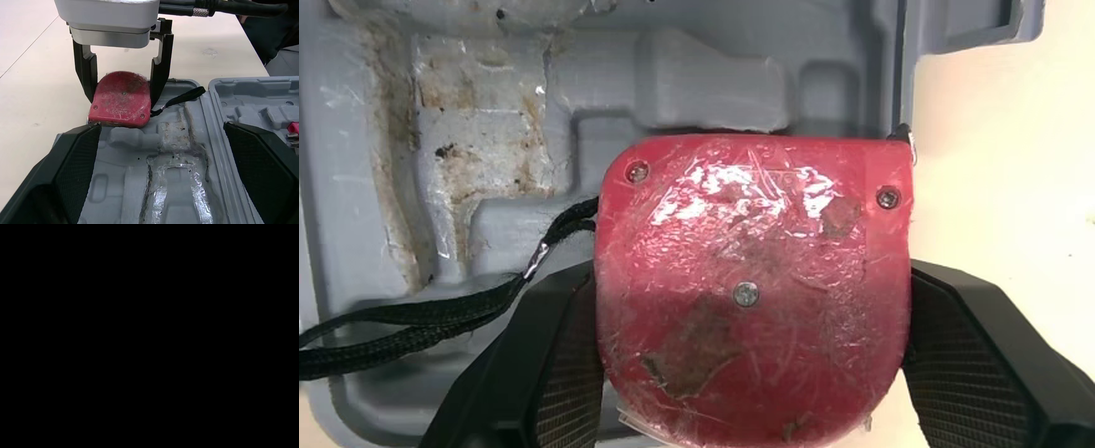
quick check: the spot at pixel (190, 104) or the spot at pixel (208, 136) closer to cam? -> the spot at pixel (208, 136)
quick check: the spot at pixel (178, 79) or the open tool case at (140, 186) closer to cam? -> the open tool case at (140, 186)
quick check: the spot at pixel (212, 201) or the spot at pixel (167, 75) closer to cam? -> the spot at pixel (212, 201)
